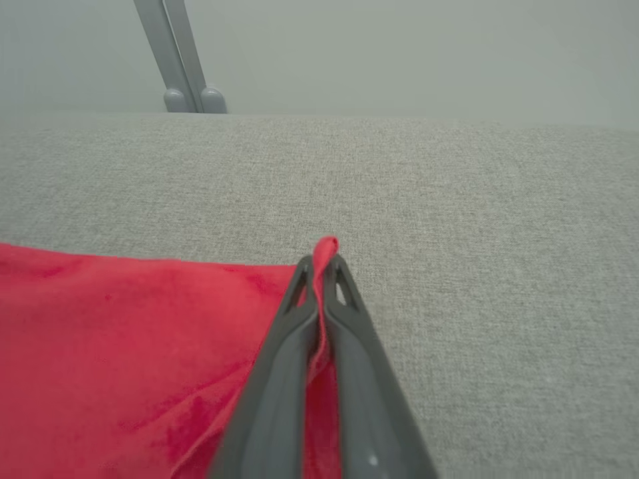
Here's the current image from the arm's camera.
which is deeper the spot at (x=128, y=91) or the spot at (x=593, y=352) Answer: the spot at (x=128, y=91)
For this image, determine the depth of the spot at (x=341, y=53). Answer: 50.5 centimetres
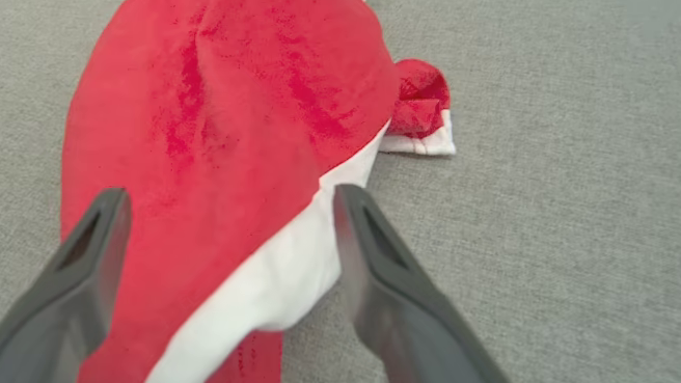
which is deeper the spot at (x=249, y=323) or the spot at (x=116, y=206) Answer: the spot at (x=249, y=323)
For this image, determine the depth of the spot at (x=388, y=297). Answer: 8.6 centimetres
